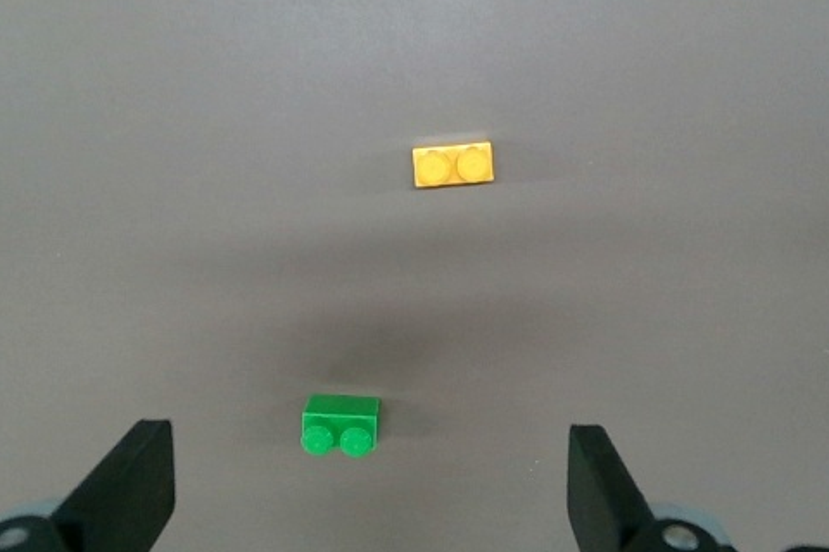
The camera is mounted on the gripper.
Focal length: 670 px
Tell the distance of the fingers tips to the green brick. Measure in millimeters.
421
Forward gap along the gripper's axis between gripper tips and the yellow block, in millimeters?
370
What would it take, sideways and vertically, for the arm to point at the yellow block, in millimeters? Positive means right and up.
(+47, +46)
